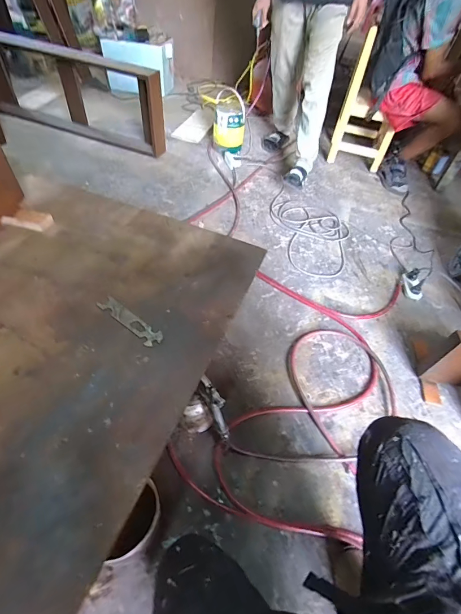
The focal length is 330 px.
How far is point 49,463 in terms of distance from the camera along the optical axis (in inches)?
16.45

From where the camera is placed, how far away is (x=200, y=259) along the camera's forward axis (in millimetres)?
686

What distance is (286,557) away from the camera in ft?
2.366

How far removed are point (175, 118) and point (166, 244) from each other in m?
1.818

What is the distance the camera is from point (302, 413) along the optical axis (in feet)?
3.030

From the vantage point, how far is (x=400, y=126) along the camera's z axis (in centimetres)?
165.8

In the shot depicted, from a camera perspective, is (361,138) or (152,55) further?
(152,55)

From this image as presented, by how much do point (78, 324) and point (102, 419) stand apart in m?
0.173

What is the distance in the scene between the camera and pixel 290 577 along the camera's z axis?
701mm

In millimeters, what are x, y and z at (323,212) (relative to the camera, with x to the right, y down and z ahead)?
(453, -458, 1610)

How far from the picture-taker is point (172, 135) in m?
1.983

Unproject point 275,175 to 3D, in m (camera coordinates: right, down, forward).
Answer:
(0.245, -0.717, 1.814)

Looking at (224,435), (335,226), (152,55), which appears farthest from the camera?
(152,55)

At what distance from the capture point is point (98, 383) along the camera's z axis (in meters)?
0.490

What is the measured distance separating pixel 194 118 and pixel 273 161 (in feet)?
2.242

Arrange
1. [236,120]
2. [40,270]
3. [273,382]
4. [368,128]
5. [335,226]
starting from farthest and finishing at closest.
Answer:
[368,128] > [236,120] > [335,226] > [273,382] > [40,270]

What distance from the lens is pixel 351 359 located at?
1068 mm

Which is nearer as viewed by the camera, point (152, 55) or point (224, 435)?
point (224, 435)

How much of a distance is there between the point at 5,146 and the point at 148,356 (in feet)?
5.978

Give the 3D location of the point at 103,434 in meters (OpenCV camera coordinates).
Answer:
(-0.171, 0.171, 0.447)

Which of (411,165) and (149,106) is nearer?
(149,106)

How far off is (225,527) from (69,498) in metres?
0.473

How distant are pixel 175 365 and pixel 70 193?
1.748 ft
